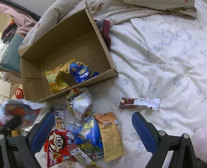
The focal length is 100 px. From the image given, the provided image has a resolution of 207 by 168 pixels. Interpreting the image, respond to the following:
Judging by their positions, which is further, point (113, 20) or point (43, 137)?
point (113, 20)

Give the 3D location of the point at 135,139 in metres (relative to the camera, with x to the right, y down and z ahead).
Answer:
(0.072, 0.119, 0.179)

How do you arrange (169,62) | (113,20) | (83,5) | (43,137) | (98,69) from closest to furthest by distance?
(43,137)
(169,62)
(98,69)
(113,20)
(83,5)

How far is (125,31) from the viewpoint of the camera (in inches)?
10.65

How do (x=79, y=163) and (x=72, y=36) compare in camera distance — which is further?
(x=72, y=36)

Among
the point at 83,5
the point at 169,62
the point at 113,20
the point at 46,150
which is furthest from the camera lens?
the point at 83,5

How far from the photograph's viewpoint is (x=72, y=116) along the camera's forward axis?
0.861ft

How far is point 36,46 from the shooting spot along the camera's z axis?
0.246 meters

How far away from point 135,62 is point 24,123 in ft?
0.976

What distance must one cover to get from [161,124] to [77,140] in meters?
0.189

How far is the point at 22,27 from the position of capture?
60.6 centimetres

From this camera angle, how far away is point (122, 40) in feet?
0.912

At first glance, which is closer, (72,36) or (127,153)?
(127,153)

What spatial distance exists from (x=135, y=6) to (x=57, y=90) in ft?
1.450

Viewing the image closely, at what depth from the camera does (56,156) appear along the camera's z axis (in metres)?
0.157

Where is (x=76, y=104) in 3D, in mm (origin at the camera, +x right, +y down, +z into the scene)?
(-56, 44, 195)

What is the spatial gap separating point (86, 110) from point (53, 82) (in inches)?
5.32

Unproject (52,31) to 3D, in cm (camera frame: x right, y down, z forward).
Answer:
(-14.3, -15.4, 22.3)

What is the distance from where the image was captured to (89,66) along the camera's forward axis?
0.287m

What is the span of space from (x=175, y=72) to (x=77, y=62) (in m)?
0.245

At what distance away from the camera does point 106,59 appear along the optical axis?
0.276 m

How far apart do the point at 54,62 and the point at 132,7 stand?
1.295ft

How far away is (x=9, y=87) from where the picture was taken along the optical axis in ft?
5.800
